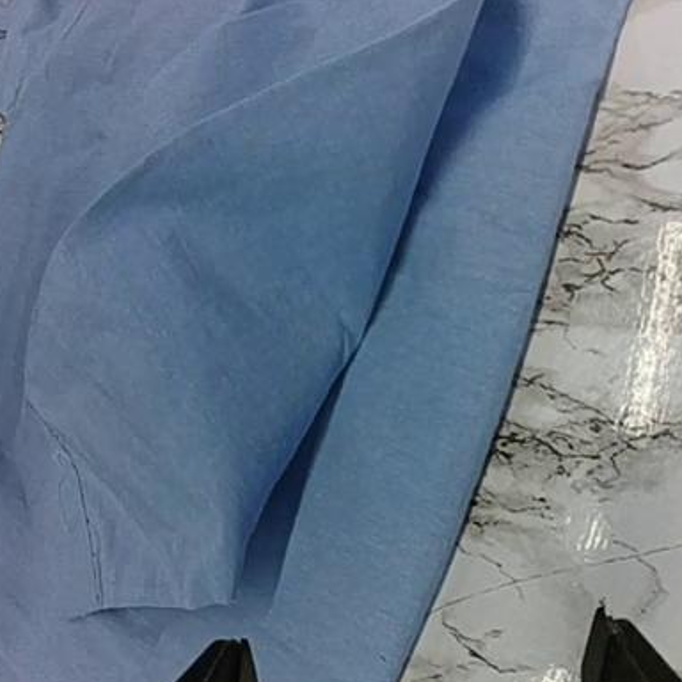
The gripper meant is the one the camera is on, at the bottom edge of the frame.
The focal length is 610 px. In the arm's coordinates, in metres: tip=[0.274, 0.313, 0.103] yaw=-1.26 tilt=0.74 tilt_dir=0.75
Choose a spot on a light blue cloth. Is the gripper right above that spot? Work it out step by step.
Light blue cloth: at (198, 80)
Spot straight below the gripper: (512, 583)
Error right in the picture ≈ -0.109 m
Error up in the picture ≈ 0.188 m
Picture right, in the arm's axes = (cos(yaw), sin(yaw)) = (cos(-1.26), sin(-1.26)) = (0.306, -0.952)
Picture up, in the arm's axes = (-sin(yaw), cos(yaw)) = (0.952, 0.306)
Move = error right × picture right + error up × picture up = -0.109 × (0.306, -0.952) + 0.188 × (0.952, 0.306) = (0.146, 0.161) m
Target = tip + move = (0.274, 0.313) + (0.146, 0.161) = (0.420, 0.474) m
Length of the move = √(0.146² + 0.161²) = 0.217 m
Lined up (within 0.02 m)? 0.217 ≥ 0.02, so no
